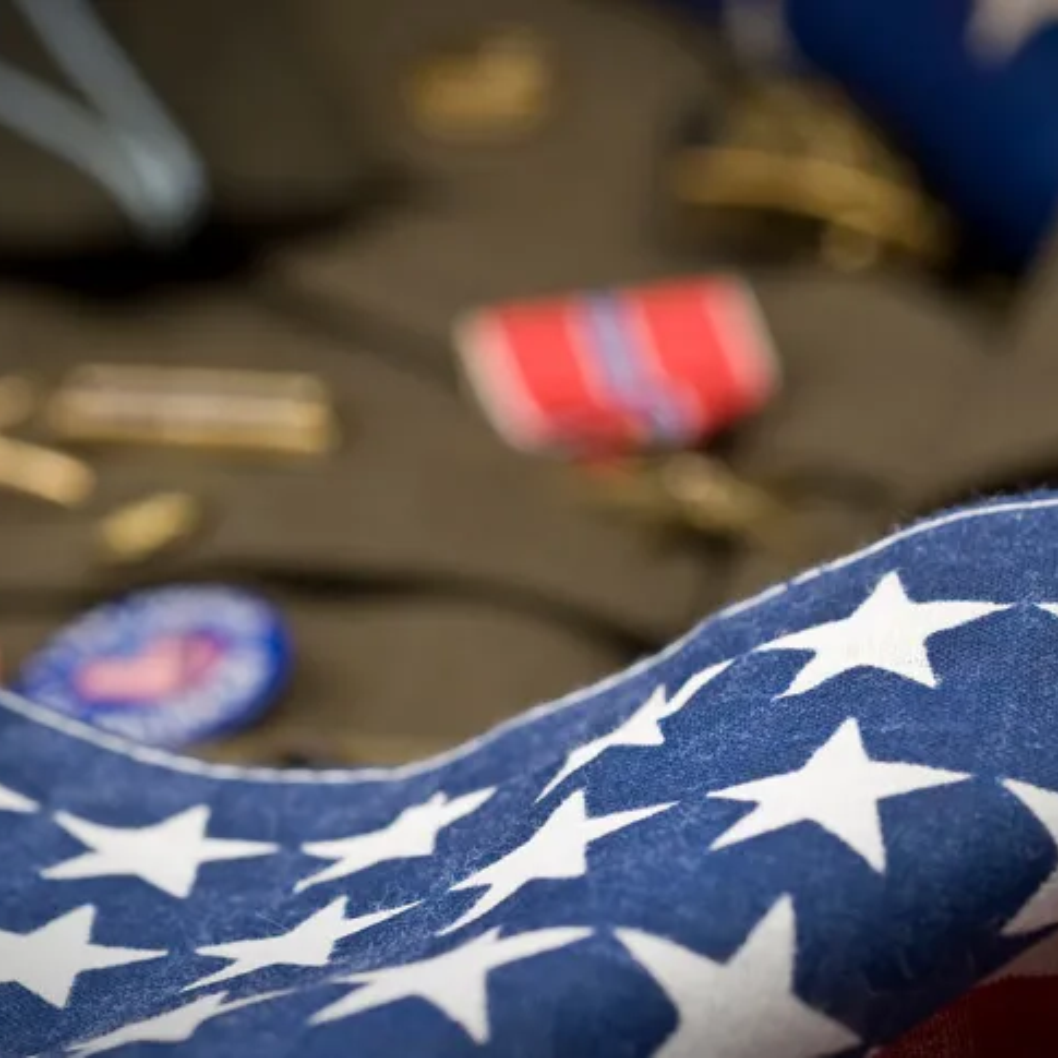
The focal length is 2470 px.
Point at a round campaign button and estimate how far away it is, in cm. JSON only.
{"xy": [166, 664], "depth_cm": 23.2}
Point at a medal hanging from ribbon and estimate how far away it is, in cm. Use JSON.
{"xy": [620, 367], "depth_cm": 27.1}
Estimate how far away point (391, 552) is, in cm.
24.7
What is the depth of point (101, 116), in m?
0.297
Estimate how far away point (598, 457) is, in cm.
26.5
